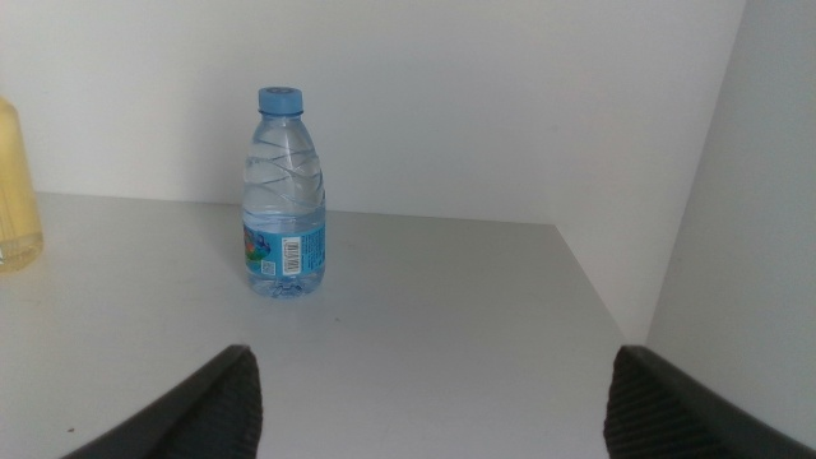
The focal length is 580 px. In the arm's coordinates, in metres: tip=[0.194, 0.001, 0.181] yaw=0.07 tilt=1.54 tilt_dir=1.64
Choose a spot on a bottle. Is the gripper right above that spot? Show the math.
Bottle: pixel (284, 196)
Where the gripper would land: below the image
Error right in the image ~ -0.099 m
Error up in the image ~ 0.338 m
Image right, in the arm's axes = (cos(yaw), sin(yaw)) = (cos(0.07), sin(0.07)) = (0.998, 0.070)
Image up, in the arm's axes = (-sin(yaw), cos(yaw)) = (-0.070, 0.998)
Move = error right * image right + error up * image up = -0.099 * (0.998, 0.070) + 0.338 * (-0.070, 0.998) = (-0.122, 0.330) m
Goal = tip + move = (0.194, 0.001) + (-0.122, 0.330) = (0.072, 0.331) m
Distance to move = sqrt((-0.122)**2 + 0.330**2) = 0.352 m
Lined up (within 0.02 m)? 0.352 >= 0.02, so no
